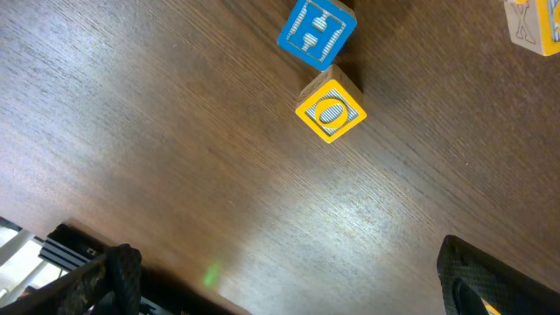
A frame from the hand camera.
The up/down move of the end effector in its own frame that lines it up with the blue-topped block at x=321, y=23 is 7.1cm up.
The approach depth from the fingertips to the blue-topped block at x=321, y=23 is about 8.2cm.
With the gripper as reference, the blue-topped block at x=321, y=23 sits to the right.
